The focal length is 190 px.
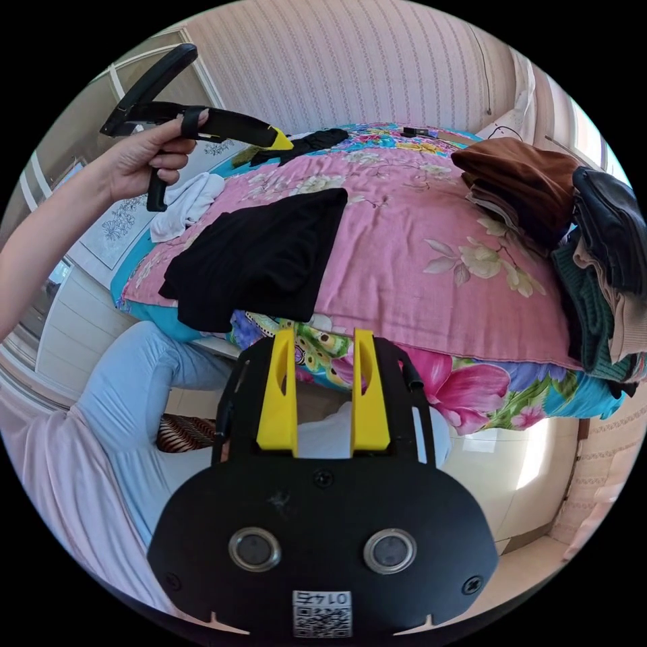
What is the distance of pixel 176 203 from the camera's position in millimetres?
511

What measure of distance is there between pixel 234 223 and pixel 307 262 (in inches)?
10.40

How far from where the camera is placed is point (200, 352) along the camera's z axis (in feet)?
1.759

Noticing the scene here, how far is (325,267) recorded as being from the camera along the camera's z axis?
0.271 metres

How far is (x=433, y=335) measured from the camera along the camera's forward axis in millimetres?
204

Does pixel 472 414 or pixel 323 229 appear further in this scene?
pixel 323 229

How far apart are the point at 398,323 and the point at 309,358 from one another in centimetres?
13.2

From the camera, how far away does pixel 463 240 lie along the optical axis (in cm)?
24.4

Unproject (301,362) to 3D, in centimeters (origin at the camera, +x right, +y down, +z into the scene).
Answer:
(-3.3, 4.8, 26.8)

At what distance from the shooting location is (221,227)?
381mm

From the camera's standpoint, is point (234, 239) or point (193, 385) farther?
point (193, 385)

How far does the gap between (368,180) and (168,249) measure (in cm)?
68.3

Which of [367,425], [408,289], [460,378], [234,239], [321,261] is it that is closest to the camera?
[367,425]

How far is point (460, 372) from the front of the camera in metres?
0.187

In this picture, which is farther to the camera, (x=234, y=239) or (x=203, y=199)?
(x=203, y=199)

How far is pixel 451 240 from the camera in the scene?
24.7cm

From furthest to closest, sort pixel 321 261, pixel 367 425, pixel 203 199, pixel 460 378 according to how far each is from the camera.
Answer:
pixel 203 199 → pixel 321 261 → pixel 460 378 → pixel 367 425

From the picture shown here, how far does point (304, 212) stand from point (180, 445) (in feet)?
1.606

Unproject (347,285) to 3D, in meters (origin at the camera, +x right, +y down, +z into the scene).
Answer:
(0.032, -0.060, 0.251)

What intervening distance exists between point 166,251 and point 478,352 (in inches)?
34.23

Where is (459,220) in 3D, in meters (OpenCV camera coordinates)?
(0.255, -0.206, 0.266)

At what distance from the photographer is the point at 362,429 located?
0.204ft

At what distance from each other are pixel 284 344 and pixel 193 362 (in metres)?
0.576
